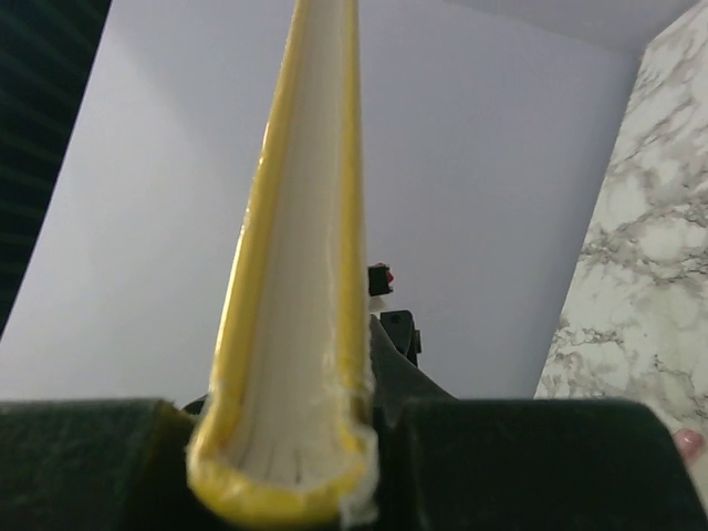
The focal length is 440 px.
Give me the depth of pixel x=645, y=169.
approximately 58.3 cm
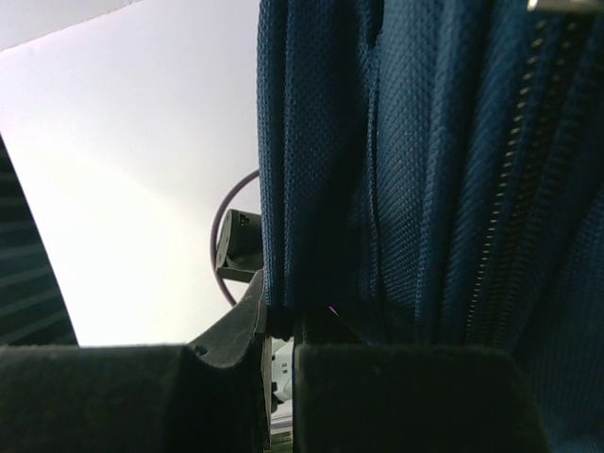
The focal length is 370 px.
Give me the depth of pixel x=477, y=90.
approximately 6.7 cm
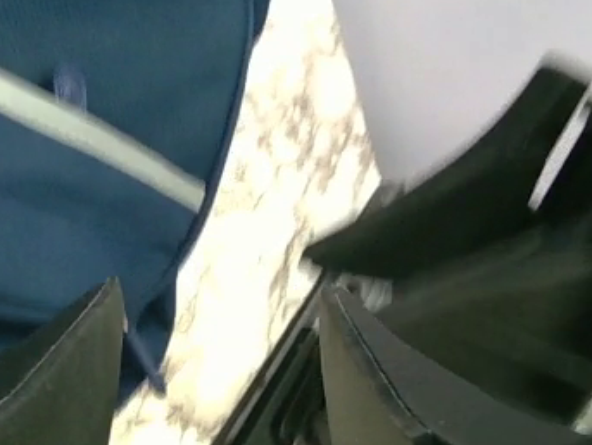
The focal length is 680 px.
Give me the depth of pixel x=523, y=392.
approximately 22.4 cm
